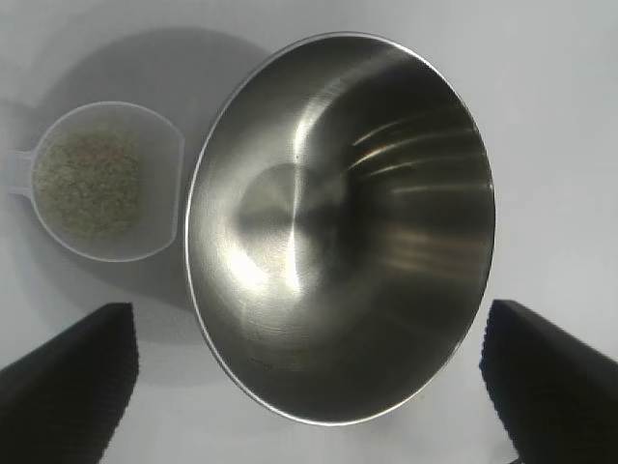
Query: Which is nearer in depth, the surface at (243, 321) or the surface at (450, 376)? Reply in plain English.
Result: I'd say the surface at (243, 321).
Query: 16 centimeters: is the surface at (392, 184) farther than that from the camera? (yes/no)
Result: yes
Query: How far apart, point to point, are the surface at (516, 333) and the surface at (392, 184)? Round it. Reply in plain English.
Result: Close to 25 centimeters.
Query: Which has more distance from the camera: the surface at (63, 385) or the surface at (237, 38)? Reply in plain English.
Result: the surface at (237, 38)
